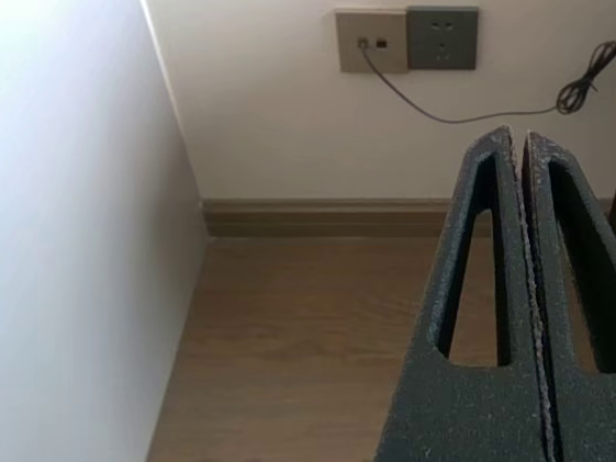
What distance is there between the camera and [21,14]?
66.8 centimetres

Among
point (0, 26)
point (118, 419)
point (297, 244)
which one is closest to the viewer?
point (0, 26)

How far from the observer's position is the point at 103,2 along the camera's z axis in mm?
815

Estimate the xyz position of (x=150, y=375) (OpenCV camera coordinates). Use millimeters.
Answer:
(-193, 184, 992)

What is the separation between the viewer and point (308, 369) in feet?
3.364

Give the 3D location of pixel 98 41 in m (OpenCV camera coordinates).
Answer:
(-0.218, -0.204, 0.809)

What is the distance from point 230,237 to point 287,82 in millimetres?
314

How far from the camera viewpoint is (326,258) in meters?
1.141

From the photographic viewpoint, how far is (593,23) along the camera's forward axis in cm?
83.9

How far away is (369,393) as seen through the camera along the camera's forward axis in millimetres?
984

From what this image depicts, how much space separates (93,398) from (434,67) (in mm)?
558

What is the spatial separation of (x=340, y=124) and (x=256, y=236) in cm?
25.9

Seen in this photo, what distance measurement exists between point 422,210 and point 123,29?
0.511 metres

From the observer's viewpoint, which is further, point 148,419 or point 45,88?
point 148,419

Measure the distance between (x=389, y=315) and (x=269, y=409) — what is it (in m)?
0.209

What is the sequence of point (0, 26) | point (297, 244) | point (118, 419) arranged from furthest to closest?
point (297, 244) → point (118, 419) → point (0, 26)

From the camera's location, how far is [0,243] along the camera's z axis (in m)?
0.662

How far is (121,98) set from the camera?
86.9 centimetres

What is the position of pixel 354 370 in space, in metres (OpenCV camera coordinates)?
(0.067, 0.192, 1.009)

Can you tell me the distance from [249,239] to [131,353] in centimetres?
31.8

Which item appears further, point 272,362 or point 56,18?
point 272,362

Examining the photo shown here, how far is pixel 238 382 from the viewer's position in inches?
40.57
